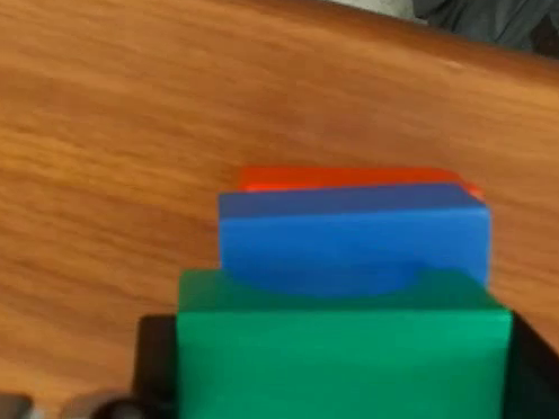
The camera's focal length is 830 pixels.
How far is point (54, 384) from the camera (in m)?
0.262
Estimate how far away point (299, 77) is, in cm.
24.8
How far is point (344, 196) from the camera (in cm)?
18.4
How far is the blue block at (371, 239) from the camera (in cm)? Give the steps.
True size ~ 5.7 cm
Endpoints: (219, 243), (490, 236)
Size in the image = sqrt((490 - 219)**2 + (243 - 236)**2) = 271 px
Distance from the camera = focal length * true size / size in the image = 830 * 5.7 / 271 = 17.5 cm
